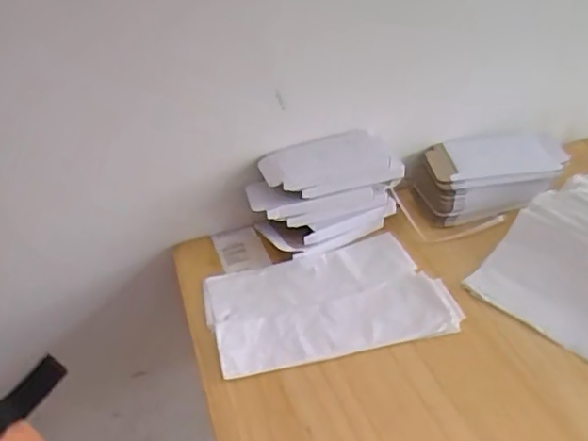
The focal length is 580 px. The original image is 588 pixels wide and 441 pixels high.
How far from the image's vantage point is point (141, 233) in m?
0.77

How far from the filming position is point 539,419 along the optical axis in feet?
1.66

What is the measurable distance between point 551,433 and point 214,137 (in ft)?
1.63

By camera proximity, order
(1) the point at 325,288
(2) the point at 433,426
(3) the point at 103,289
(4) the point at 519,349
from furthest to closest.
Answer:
1. (3) the point at 103,289
2. (1) the point at 325,288
3. (4) the point at 519,349
4. (2) the point at 433,426

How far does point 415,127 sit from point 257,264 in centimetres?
33.4

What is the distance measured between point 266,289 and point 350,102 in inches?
13.50

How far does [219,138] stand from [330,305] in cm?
25.7

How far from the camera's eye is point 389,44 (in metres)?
0.73

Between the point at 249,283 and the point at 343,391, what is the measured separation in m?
0.19

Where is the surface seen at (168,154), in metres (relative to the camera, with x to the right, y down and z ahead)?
(-0.160, -0.085, 0.743)

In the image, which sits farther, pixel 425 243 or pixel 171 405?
pixel 171 405

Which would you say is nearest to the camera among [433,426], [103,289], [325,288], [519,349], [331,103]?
[433,426]

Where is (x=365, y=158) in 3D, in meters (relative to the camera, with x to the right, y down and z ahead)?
(0.089, -0.077, 0.727)

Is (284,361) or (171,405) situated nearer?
(284,361)

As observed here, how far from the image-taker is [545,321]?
0.59 metres

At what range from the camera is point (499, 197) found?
0.74 meters

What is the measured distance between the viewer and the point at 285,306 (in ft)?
2.17

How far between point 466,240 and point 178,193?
37.2cm

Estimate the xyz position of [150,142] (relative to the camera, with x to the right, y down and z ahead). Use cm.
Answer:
(-18.2, -9.8, 73.7)

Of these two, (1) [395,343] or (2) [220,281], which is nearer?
(1) [395,343]

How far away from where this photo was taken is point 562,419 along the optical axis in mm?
499

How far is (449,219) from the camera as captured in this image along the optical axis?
2.438 ft

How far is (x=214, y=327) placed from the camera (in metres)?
0.64
